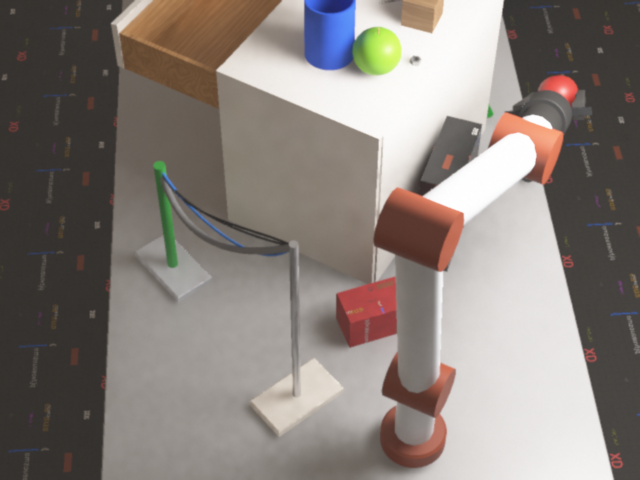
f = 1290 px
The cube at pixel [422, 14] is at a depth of 2.03 metres.
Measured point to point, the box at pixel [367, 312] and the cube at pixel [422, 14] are 0.48 metres apart.
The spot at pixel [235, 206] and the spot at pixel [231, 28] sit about 0.31 metres from each other.
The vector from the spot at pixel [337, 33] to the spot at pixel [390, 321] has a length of 0.47 metres.
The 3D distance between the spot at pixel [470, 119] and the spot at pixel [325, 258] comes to 0.37 metres.
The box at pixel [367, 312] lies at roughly 2.06 metres from the camera.
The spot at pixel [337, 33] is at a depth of 1.94 metres.
